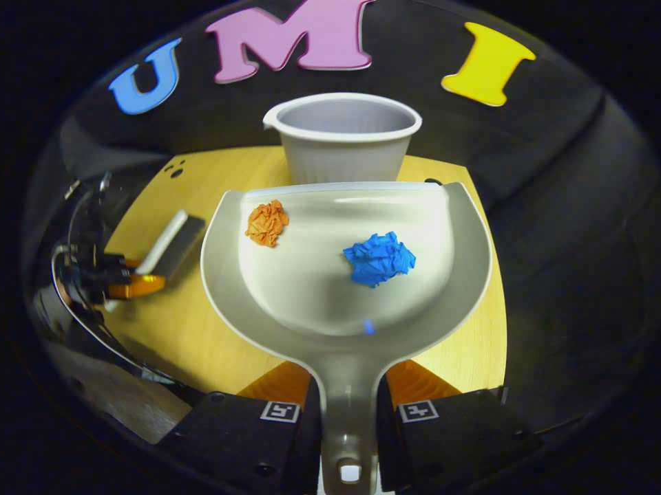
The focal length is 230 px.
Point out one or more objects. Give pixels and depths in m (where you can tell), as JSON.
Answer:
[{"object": "broom", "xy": [171, 242]}, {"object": "orange paper ball", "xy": [267, 222], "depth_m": 0.192}, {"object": "grey dustpan", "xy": [319, 295], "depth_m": 0.171}, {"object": "blue paper ball", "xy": [379, 258], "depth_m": 0.170}, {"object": "bin", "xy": [343, 141], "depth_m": 0.204}, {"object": "desktop", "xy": [181, 330], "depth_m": 0.336}]

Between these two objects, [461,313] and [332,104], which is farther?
[332,104]

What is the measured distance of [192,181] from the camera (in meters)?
0.573

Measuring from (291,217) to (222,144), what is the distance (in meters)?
0.644

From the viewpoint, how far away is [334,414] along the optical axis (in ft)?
0.245

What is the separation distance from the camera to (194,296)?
1.240ft

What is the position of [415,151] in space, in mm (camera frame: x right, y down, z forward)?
(236, -314, 540)

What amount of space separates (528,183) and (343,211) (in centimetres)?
69.3

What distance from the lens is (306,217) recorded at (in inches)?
7.66

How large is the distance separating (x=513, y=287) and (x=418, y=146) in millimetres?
510

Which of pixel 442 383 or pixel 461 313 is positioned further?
pixel 461 313

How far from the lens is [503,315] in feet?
1.045

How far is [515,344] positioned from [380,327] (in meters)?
0.491

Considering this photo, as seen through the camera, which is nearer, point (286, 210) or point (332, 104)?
point (286, 210)

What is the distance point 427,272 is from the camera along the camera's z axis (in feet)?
0.536

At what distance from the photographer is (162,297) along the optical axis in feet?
1.218

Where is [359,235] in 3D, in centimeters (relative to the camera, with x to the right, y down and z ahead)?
(2.5, -1.2, 18.6)

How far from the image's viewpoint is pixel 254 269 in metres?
0.184
